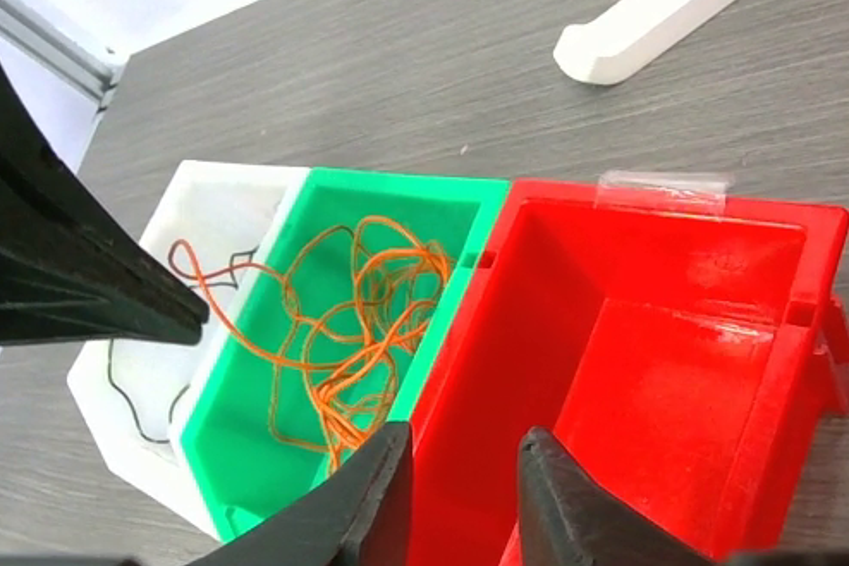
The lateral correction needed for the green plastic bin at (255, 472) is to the left.
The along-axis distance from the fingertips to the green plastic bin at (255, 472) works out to 10.0cm.
